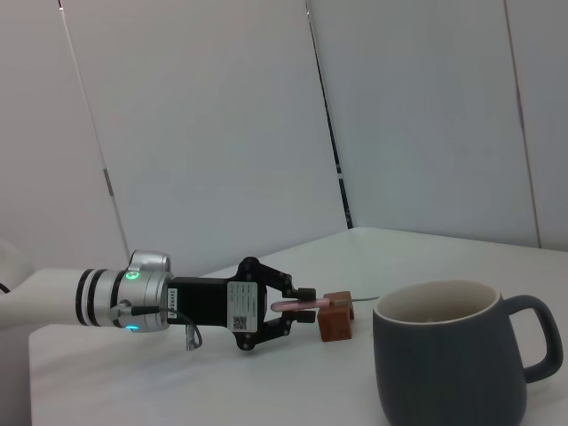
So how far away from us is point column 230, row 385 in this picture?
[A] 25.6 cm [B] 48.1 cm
[B]
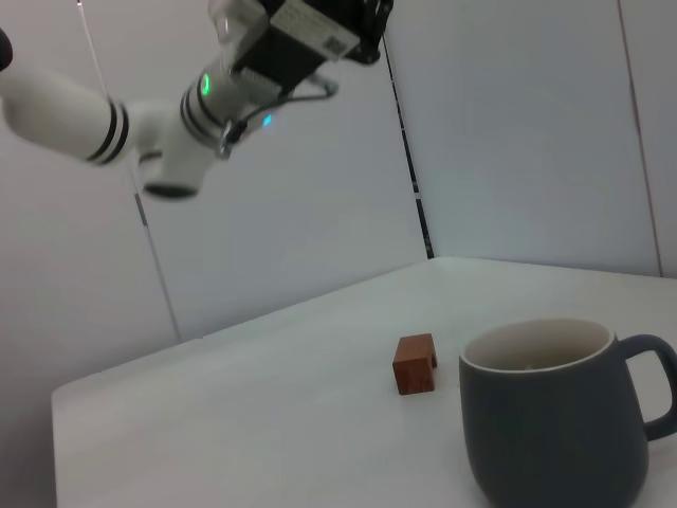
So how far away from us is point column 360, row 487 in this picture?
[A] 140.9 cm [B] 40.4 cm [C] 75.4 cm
[B]
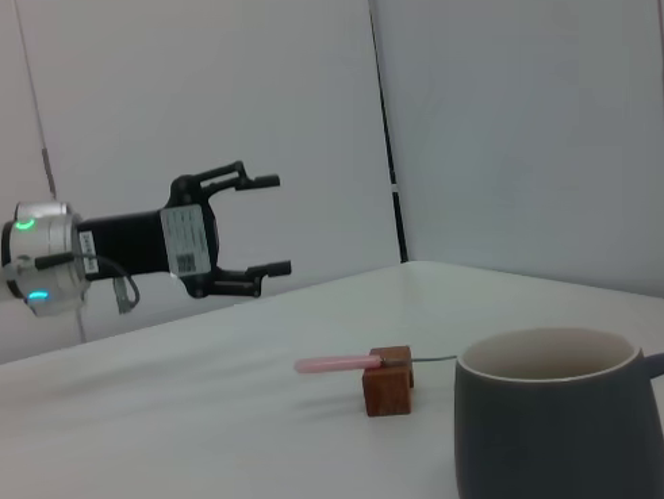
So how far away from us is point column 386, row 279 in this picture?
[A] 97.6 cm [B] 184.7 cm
[A]
